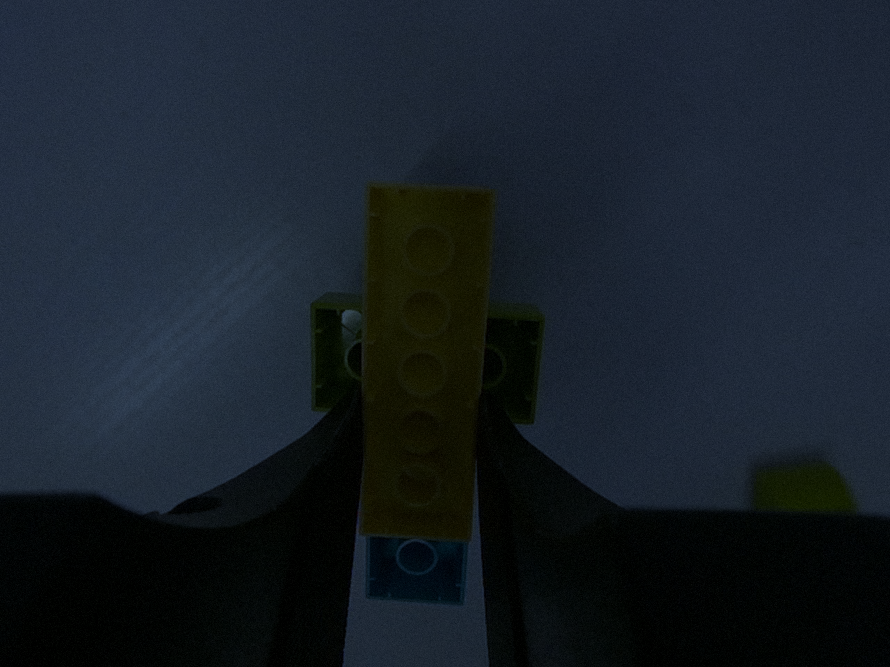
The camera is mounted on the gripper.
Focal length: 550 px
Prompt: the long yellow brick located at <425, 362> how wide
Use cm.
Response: roughly 2.9 centimetres

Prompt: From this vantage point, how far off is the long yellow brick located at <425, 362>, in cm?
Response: 13.5 centimetres, roughly.

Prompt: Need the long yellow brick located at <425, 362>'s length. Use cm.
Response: Maybe 8.9 centimetres.

